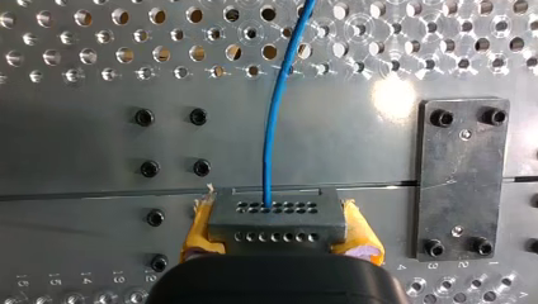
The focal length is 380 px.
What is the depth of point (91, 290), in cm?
24.3
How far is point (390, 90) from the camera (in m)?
0.22
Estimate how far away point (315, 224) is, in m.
0.11
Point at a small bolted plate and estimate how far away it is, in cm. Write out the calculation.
Position in the image: (462, 139)
Opposite edges: (459, 259), (464, 99)
Apparent span = sqrt((464 - 459)**2 + (259 - 99)**2) = 160 px
True span ~ 10.0 cm
Depth = focal length * true span / apparent span = 380 * 10.0 / 160 = 23.8 cm
